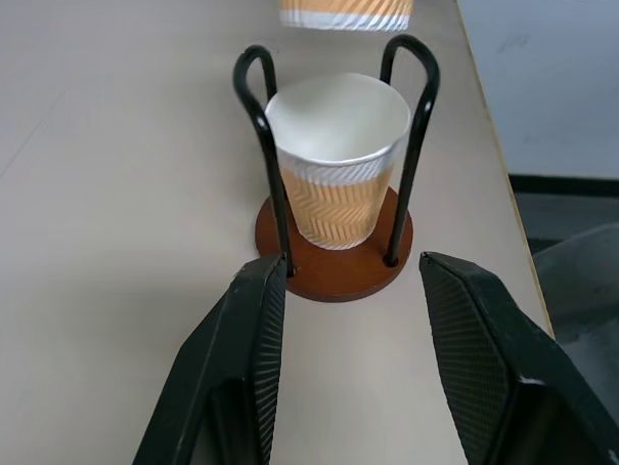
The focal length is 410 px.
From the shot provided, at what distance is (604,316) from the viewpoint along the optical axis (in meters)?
0.407

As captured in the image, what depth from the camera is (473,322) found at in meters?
0.071

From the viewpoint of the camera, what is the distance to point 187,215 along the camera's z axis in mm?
294

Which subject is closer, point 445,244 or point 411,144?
point 411,144

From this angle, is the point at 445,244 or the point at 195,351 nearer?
the point at 195,351

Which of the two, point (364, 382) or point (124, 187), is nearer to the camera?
point (364, 382)

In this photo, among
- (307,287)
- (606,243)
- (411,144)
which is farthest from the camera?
(606,243)

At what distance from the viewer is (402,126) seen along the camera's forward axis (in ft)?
0.655

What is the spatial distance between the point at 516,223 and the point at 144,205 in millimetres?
268

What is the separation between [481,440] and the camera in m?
0.069

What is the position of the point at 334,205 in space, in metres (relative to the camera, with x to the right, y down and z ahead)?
(0.013, -0.015, 0.219)

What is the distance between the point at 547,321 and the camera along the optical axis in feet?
0.782

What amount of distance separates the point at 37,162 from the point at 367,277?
0.287 meters

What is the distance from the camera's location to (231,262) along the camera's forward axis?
0.271 metres

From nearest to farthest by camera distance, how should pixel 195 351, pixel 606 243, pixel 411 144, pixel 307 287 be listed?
pixel 195 351 < pixel 411 144 < pixel 307 287 < pixel 606 243

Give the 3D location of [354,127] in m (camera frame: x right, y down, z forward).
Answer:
(0.024, -0.056, 0.216)

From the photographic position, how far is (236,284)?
79mm

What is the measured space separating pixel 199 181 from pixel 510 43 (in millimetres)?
748

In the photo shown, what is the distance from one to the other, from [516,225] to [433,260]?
0.214m

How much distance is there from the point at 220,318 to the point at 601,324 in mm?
480

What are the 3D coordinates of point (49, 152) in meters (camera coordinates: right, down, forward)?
(-0.220, -0.068, 0.338)

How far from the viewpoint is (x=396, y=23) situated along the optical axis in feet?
0.471

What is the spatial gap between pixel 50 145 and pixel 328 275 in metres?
0.269
